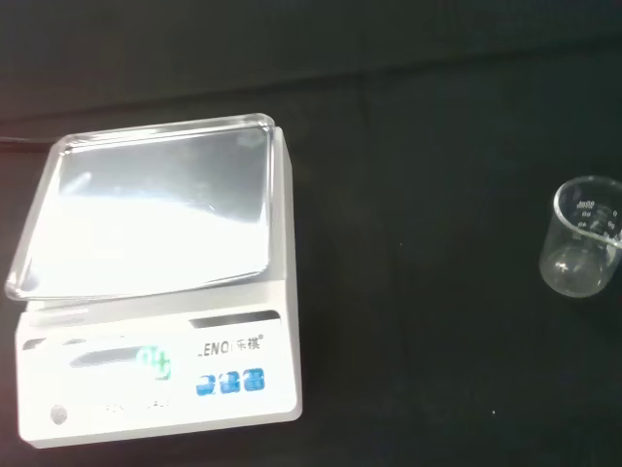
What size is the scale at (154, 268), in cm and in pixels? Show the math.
True size ~ 24.2 cm
Edges: (139, 127), (167, 433)
Size in pixels = sqrt((167 - 139)**2 + (433 - 127)**2) = 307 px
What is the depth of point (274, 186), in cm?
44.1
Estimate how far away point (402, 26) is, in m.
0.657
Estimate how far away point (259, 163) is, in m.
0.452
